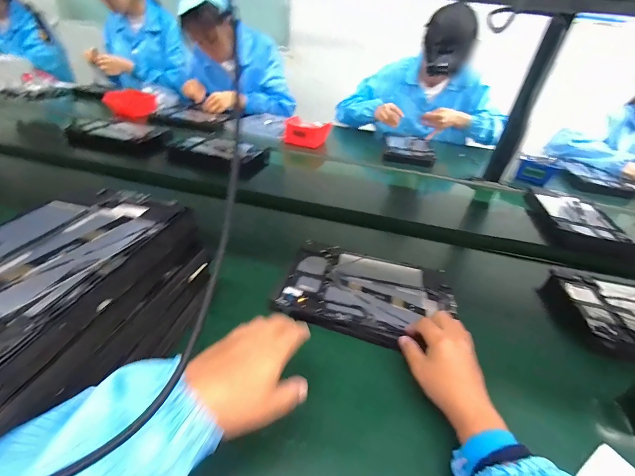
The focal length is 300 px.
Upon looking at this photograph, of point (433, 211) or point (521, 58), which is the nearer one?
point (521, 58)

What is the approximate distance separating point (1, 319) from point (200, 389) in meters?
0.143

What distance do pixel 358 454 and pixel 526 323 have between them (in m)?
0.370

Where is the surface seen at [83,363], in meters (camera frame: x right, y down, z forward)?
(-0.188, 0.101, 0.245)

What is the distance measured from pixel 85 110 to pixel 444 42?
4.866 ft

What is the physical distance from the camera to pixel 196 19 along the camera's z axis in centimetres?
107.9

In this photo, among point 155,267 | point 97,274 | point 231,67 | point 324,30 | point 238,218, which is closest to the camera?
point 97,274

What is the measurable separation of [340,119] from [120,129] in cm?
77.5

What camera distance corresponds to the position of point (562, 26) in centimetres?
64.8

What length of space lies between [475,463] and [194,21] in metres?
1.393

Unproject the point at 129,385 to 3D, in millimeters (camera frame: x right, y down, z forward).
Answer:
(-126, 99, 204)

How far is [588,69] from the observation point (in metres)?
1.335

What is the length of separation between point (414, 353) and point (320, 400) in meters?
0.116

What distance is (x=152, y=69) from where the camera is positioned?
1.431 meters

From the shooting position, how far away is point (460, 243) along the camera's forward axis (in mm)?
630

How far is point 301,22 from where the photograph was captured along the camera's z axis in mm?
1908

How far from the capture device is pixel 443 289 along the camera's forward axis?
464mm

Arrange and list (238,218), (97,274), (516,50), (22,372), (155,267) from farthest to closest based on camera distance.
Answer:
(516,50) > (238,218) > (155,267) > (97,274) > (22,372)

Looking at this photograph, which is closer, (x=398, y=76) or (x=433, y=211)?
(x=398, y=76)

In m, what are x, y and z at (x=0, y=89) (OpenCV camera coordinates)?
(-1.192, -0.559, 1.145)

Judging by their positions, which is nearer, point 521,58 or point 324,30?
point 521,58

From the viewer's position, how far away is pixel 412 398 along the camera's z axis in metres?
0.310

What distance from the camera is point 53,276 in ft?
0.810
